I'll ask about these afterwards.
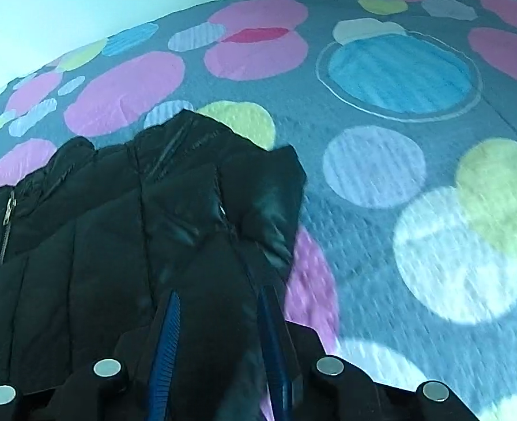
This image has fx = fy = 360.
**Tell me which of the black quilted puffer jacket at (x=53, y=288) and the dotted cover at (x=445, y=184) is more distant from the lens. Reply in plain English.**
Of the pair the black quilted puffer jacket at (x=53, y=288) and the dotted cover at (x=445, y=184), the one farther out is the dotted cover.

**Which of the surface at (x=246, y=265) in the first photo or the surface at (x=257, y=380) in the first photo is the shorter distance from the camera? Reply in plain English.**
Comparing the surface at (x=246, y=265) in the first photo and the surface at (x=257, y=380) in the first photo, the smaller distance from the camera belongs to the surface at (x=257, y=380) in the first photo.

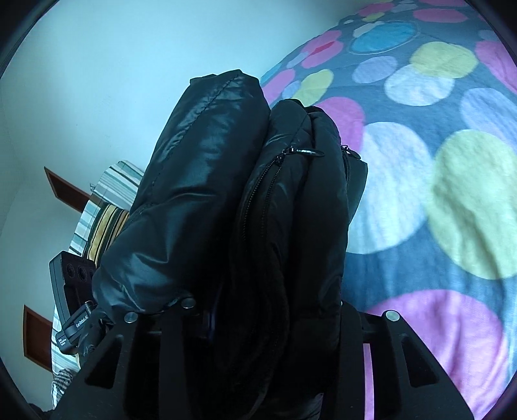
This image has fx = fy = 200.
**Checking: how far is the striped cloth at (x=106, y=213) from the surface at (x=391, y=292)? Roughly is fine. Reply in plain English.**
The Euclidean distance from the striped cloth at (x=106, y=213) to the surface at (x=391, y=292) measures 122 centimeters.

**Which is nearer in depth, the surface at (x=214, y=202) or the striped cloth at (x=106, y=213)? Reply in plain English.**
Checking the surface at (x=214, y=202) against the striped cloth at (x=106, y=213), the one with less depth is the surface at (x=214, y=202).

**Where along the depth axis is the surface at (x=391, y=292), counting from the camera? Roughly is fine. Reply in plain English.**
The distance between the lens and the surface at (x=391, y=292) is 9 centimeters.

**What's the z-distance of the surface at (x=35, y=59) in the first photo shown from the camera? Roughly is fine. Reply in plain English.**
Relative to the camera, the surface at (x=35, y=59) in the first photo shown sits at a depth of 53 centimeters.

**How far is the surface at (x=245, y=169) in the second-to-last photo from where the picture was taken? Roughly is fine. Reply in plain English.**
Along the camera's viewing axis, the surface at (x=245, y=169) in the second-to-last photo is 20 centimeters out.

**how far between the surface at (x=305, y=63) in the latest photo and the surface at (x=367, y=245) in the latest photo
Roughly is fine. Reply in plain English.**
A string stretched from the surface at (x=305, y=63) in the latest photo to the surface at (x=367, y=245) in the latest photo would measure 45 centimeters.

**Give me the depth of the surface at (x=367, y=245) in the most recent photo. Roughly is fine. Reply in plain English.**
Seen from the camera, the surface at (x=367, y=245) in the most recent photo lies at a depth of 12 centimeters.

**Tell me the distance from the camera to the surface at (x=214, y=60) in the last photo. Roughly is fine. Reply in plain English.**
Looking through the camera, the surface at (x=214, y=60) in the last photo is about 54 centimeters away.

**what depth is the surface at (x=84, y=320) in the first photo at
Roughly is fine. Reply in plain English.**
From where the picture was taken, the surface at (x=84, y=320) in the first photo is about 16 centimeters away.

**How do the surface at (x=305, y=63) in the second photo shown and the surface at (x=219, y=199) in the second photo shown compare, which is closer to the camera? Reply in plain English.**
In the depth comparison of the surface at (x=305, y=63) in the second photo shown and the surface at (x=219, y=199) in the second photo shown, the closer one is the surface at (x=219, y=199) in the second photo shown.

